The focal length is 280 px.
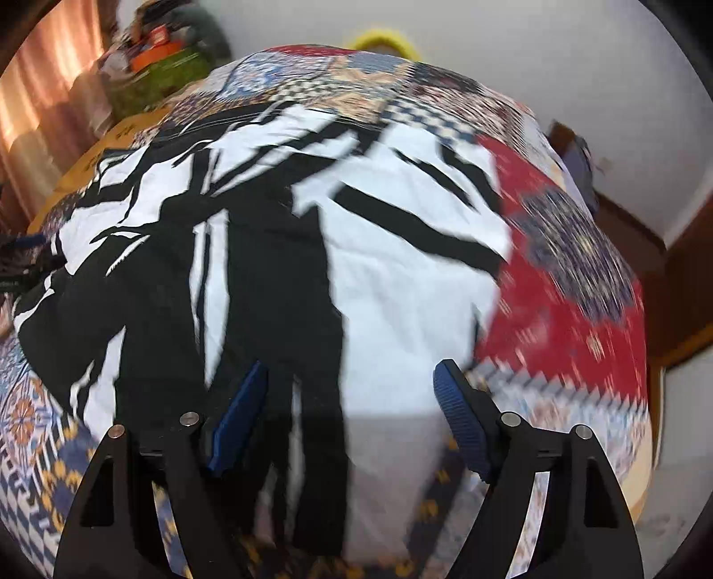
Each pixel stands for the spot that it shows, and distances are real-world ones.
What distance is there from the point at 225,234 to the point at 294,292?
0.181 ft

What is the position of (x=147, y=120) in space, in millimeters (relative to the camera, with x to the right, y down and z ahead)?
(-587, -514, 516)

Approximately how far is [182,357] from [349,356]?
7.4cm

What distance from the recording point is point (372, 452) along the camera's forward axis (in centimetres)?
9.1

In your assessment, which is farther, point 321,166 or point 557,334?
point 321,166

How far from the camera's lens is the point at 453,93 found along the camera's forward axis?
0.392 metres

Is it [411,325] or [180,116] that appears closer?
[411,325]

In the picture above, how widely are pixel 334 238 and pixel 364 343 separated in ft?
0.174

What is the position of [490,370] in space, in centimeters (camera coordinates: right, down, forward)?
(7.0, 3.7, 12.0)

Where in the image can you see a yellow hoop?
[383,40]

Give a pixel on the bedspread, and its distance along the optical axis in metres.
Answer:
(556, 276), 0.134 metres

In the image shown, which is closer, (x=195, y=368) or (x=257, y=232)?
(x=195, y=368)

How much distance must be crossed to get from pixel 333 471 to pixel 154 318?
4.21 inches

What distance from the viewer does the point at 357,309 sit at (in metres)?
0.117

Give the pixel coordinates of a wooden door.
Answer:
(686, 276)

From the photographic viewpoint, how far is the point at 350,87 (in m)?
0.390

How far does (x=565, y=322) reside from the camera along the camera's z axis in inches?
4.76

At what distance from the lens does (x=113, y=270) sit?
0.122 metres

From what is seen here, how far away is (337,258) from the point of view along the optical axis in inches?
5.00

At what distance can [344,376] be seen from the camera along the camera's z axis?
10.4cm
